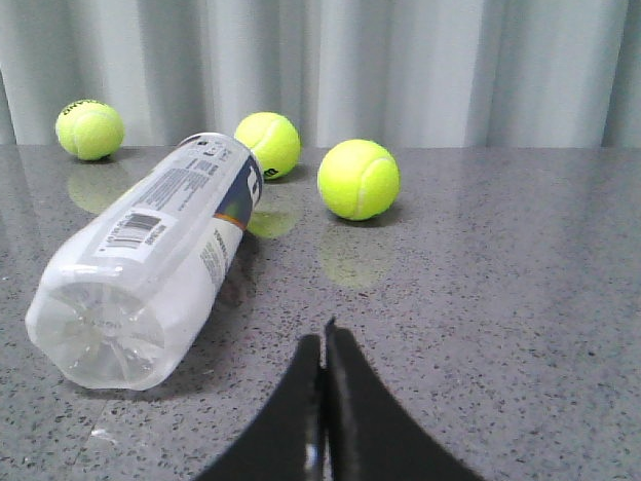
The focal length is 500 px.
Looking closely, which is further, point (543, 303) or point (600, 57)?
point (600, 57)

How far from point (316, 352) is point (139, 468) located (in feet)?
0.449

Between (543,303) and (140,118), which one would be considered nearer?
(543,303)

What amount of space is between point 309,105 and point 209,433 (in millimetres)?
503

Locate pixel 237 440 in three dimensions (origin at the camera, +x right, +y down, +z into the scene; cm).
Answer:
(-1.2, 2.9, 7.4)

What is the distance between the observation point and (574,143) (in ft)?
2.130

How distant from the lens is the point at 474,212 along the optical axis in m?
0.447

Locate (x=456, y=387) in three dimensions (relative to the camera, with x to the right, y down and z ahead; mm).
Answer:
(64, 70, 243)

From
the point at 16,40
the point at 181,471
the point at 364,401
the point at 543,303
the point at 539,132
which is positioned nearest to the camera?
the point at 364,401

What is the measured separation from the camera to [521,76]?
0.629 meters

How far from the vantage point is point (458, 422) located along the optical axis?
0.223 m

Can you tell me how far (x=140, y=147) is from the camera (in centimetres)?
62.5

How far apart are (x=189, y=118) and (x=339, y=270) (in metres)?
0.401

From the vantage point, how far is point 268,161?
1.620 feet

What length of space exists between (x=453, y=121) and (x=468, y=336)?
0.422 m

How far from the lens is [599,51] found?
0.597 meters

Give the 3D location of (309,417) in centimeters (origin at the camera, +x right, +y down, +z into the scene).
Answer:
(-0.2, 2.8, 8.0)

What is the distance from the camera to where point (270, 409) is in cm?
8.2

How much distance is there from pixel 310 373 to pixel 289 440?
2.1cm

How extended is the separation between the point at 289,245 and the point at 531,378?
0.192m

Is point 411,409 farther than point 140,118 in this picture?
No

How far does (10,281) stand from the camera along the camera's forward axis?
328 mm

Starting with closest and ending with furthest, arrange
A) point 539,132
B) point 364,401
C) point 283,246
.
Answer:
point 364,401 < point 283,246 < point 539,132
